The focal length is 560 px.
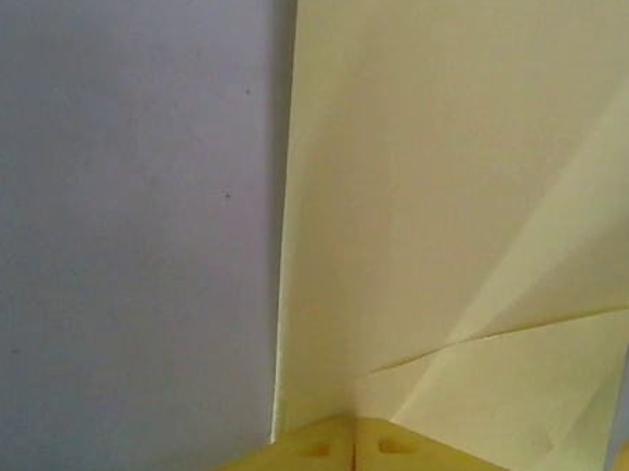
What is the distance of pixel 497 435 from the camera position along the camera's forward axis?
0.116 metres

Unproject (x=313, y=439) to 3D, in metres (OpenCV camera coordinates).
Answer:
(0.000, 0.030, 0.081)

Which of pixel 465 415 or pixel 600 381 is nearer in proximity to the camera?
pixel 465 415

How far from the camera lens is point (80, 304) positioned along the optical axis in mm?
67

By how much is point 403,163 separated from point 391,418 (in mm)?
46

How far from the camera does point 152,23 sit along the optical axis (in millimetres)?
64

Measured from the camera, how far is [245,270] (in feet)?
0.253

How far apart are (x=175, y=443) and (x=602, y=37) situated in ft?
0.343

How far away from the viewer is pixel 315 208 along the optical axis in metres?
0.080

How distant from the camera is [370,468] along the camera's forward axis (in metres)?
0.071

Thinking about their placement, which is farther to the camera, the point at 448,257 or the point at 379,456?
the point at 448,257

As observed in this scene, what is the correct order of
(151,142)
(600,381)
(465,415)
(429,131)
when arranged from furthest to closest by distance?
(600,381)
(465,415)
(429,131)
(151,142)

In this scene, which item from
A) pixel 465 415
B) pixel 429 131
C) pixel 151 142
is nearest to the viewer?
pixel 151 142

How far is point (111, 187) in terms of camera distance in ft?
0.217

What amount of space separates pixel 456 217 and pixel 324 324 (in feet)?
0.100

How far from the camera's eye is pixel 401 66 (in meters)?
0.082

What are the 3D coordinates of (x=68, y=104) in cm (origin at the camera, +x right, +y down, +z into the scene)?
(-2.7, -1.4, 6.2)

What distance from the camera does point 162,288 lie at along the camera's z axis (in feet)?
0.236

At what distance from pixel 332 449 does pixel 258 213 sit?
0.115 ft

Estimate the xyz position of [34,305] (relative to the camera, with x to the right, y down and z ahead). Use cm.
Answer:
(-3.2, 0.8, 6.5)
